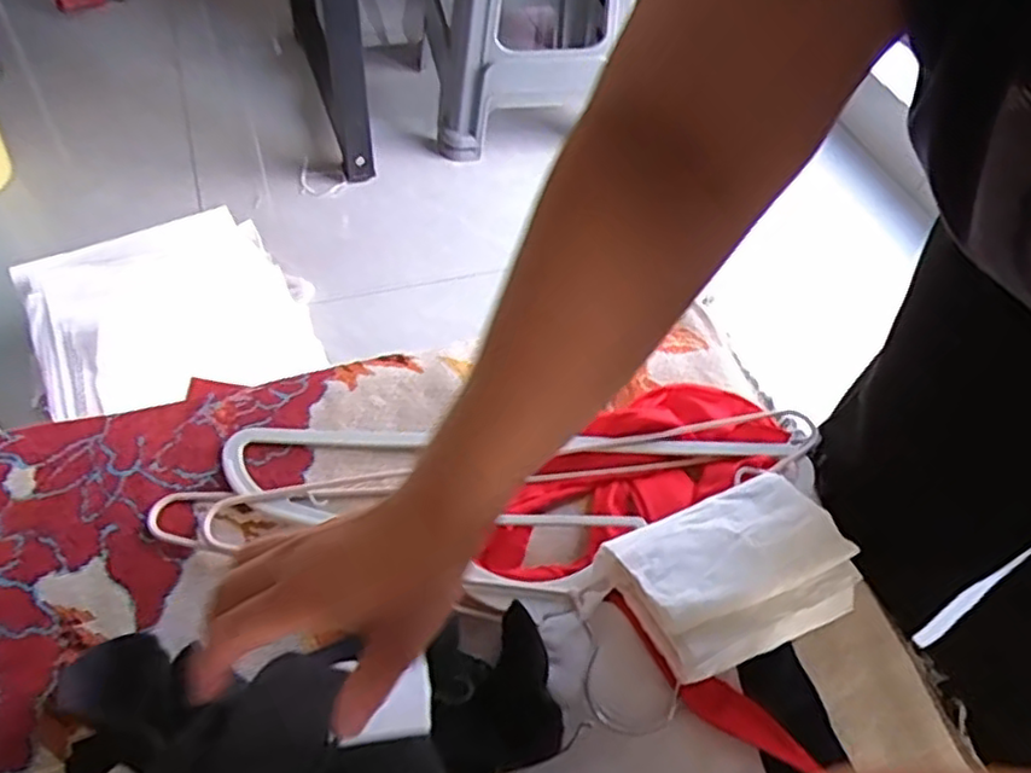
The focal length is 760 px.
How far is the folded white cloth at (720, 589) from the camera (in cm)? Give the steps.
Opposite edges: (583, 608), (819, 505)
Actual span ≈ 15.8 cm
Apparent span = √((819 - 583)² + (608 - 505)²) = 257 px
Distance from the camera = focal length · actual span / apparent span = 760 · 15.8 / 257 = 46.7 cm
